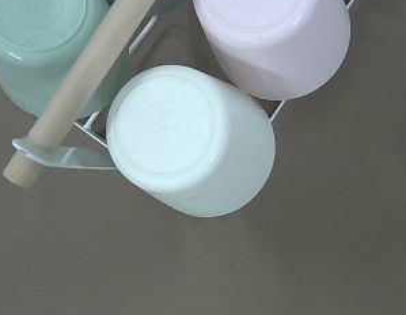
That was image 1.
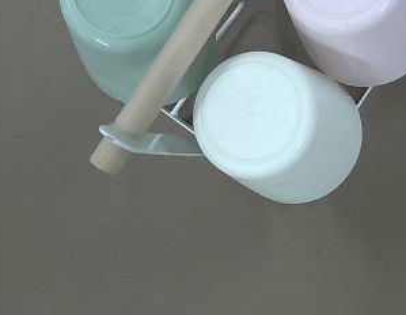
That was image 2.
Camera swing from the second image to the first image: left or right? Right.
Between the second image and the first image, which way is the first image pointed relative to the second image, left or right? Right.
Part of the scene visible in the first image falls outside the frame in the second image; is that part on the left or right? Right.
